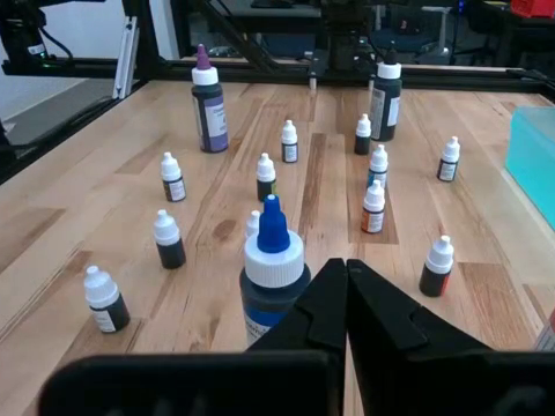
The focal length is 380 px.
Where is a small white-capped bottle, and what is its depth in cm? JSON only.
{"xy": [374, 202], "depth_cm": 31.8}
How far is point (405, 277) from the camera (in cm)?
29.2
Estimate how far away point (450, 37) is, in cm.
291.7
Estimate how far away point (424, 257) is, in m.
0.312
